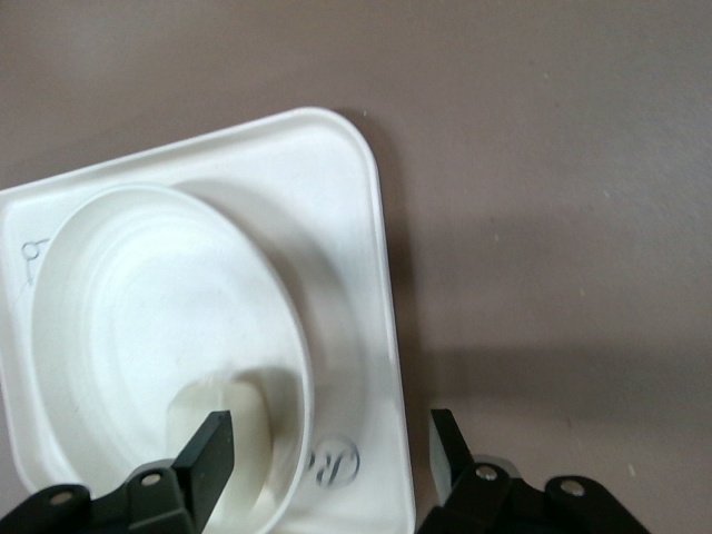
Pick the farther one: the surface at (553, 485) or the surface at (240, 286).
the surface at (240, 286)

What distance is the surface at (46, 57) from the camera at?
roughly 0.274 m

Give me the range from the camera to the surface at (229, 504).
roughly 0.193 m

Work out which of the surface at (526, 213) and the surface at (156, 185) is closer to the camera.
the surface at (526, 213)

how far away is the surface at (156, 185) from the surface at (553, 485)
roughly 0.213 m

